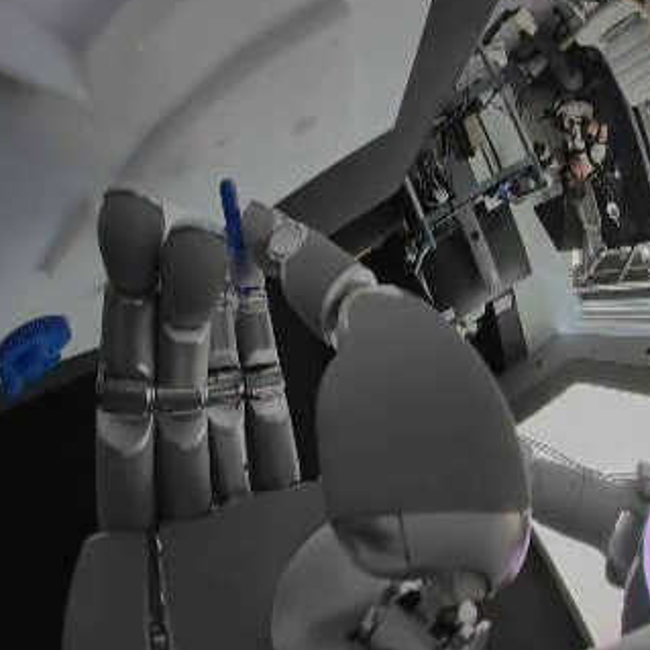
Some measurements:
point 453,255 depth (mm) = 1224
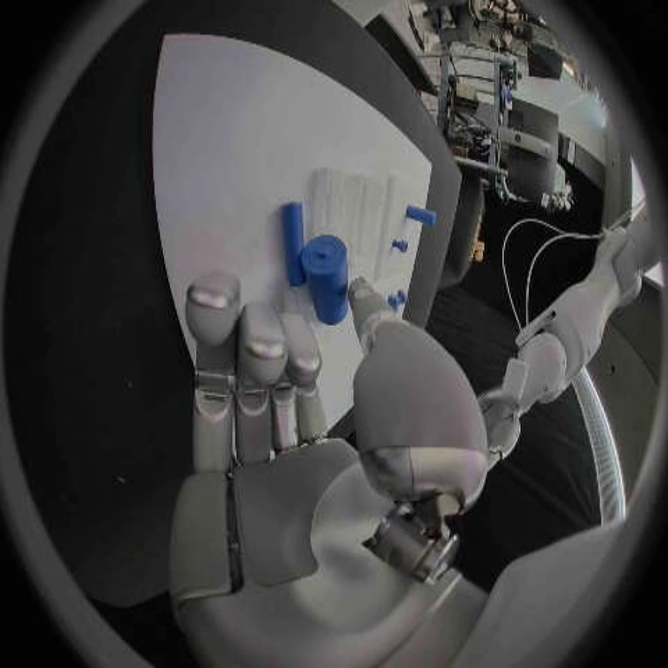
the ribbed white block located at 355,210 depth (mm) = 166
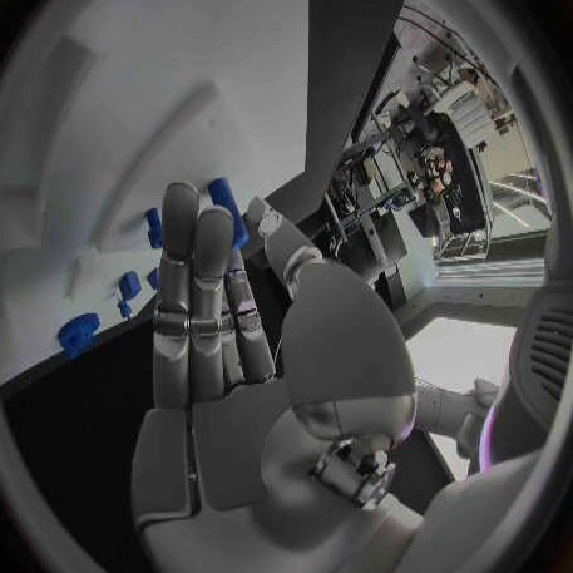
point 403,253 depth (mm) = 1161
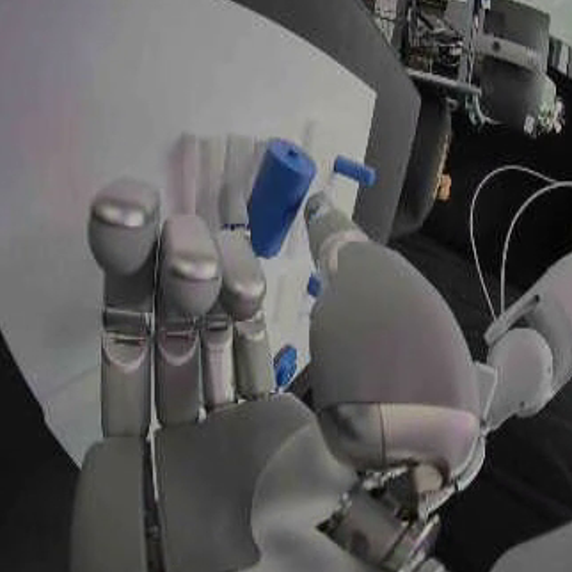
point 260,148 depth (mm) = 151
